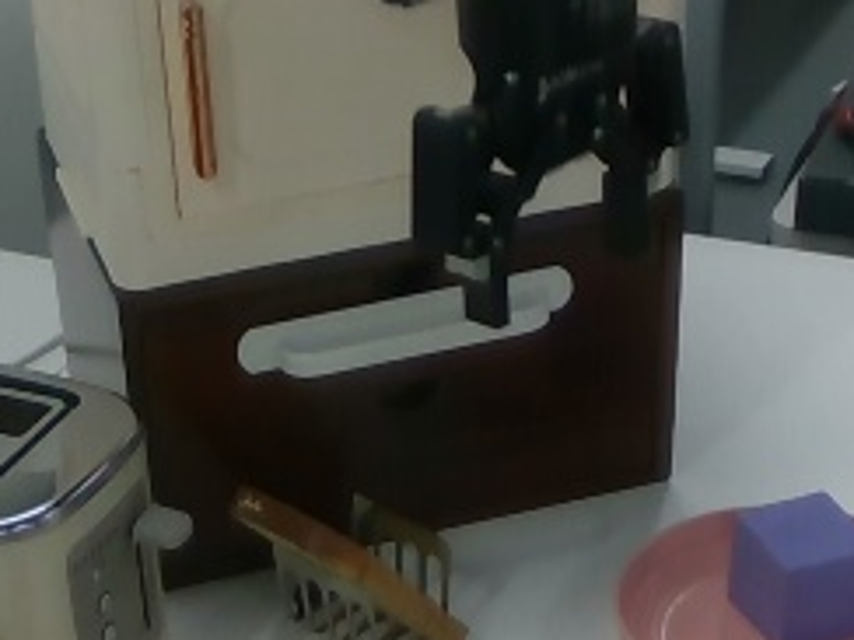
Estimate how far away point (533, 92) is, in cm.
89.2
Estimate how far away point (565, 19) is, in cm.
86.1
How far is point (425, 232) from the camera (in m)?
0.904
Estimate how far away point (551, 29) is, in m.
0.864
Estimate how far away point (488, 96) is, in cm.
89.3
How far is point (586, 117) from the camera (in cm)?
91.8
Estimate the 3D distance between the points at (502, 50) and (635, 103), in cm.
11.6
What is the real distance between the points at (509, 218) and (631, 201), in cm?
8.9
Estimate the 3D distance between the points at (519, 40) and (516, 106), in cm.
3.0
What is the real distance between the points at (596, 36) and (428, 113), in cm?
7.4
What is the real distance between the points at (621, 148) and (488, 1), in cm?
10.9
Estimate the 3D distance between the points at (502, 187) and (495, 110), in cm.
3.4
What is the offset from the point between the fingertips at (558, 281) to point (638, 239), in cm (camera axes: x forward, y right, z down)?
1.1, 3.9, -2.0
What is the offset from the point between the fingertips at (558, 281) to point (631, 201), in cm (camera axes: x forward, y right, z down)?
0.5, 3.4, -3.7
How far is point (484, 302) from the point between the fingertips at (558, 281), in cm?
5.6
